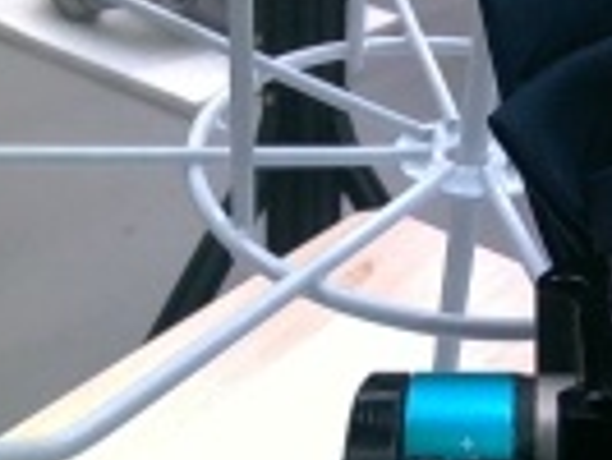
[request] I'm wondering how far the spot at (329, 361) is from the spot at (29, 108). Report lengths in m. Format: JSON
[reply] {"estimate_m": 1.72}
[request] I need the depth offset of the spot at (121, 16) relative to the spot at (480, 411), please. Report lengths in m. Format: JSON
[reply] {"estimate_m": 2.30}
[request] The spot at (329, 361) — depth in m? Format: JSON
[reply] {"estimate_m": 0.45}
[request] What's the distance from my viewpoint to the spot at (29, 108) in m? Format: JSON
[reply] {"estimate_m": 2.06}
